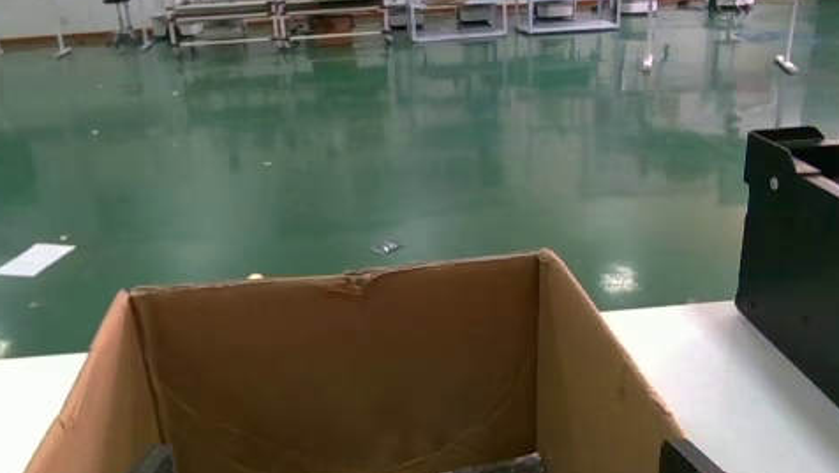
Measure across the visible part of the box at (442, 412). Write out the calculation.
Physical span: about 25.3 cm
Edges: (76, 384), (677, 430)
Span in the image = sqrt((677 - 76)^2 + (430 - 384)^2) = 603 px
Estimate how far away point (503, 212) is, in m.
2.786
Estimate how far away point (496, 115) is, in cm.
406.5
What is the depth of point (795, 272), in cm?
51.9
